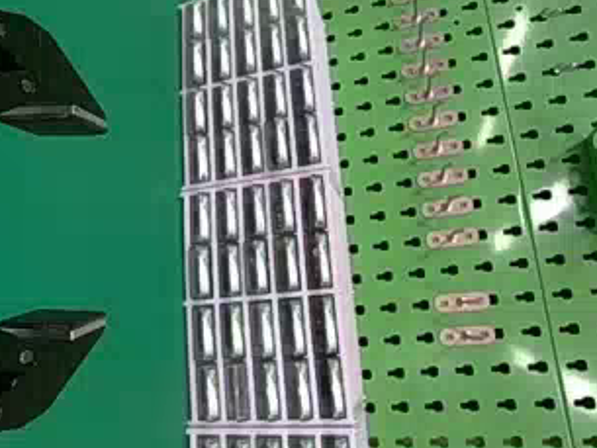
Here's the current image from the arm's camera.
Question: What is the distance between the camera and the spot at (588, 98) in inches? Answer in a sentence.
Answer: The spot at (588, 98) sits 26.0 inches from the camera.

Question: Report the depth value at the spot at (394, 57). Measure in inches. Answer in a sentence.
Answer: The distance from the camera to the spot at (394, 57) is 29.5 inches.

Question: How much larger is the depth of the spot at (359, 292) than that of the spot at (329, 321) in inches? Answer in a sentence.
Answer: The spot at (359, 292) is farther from the camera than the spot at (329, 321) by 5.9 inches.

Question: From the camera, how far is the spot at (441, 114) in inches? Answer in a sentence.
Answer: In camera coordinates, the spot at (441, 114) has a depth of 28.0 inches.

Question: Give the 3D distance separating the spot at (588, 98) and the spot at (441, 114). Measure in inches. Answer in a sentence.
Answer: The distance separating the spot at (588, 98) and the spot at (441, 114) is roughly 8.5 inches.

Question: What depth does the camera see the spot at (214, 341) at in inches? Answer in a sentence.
Answer: The scene depth at the spot at (214, 341) is 22.4 inches.

Question: Checking: how far is the spot at (102, 216) from my camera right now in inches? Answer in a sentence.
Answer: The z-distance from the camera to the spot at (102, 216) is 18.5 inches.

Question: how far is the spot at (394, 57) from the spot at (329, 321) in real life
Measure in inches. Answer in a sentence.
Answer: The distance of the spot at (329, 321) from the spot at (394, 57) is about 19.2 inches.

